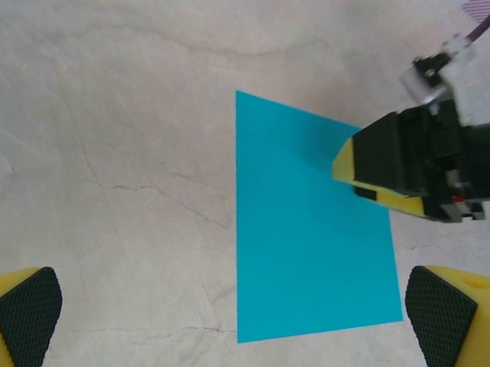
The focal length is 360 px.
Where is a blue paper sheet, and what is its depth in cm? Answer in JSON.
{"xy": [316, 258], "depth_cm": 29.6}
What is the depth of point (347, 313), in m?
0.298
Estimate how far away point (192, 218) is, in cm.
24.5
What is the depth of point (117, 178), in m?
0.224
